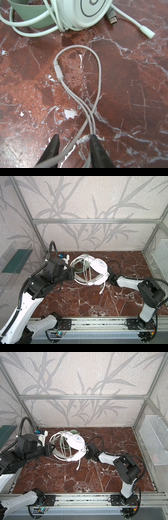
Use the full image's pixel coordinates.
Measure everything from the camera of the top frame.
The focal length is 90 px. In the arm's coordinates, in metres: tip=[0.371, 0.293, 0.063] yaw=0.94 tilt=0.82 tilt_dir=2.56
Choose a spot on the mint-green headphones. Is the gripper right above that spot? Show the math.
Mint-green headphones: at (73, 13)
Spot straight below the gripper: (74, 133)
Offset right in the image: about 0.004 m
Offset up in the image: about 0.159 m
Image right, in the arm's axes = (cos(yaw), sin(yaw)) = (cos(0.94), sin(0.94)) = (0.590, 0.808)
Image up, in the arm's axes = (-sin(yaw), cos(yaw)) = (-0.808, 0.590)
Move = offset right * image right + offset up * image up = 0.004 * (0.590, 0.808) + 0.159 * (-0.808, 0.590) = (-0.126, 0.097) m
Goal = tip + move = (0.371, 0.293) + (-0.126, 0.097) = (0.245, 0.390) m
Length of the move = sqrt((-0.126)^2 + 0.097^2) = 0.159 m
Lined up (within 0.02 m)? 0.159 >= 0.02, so no
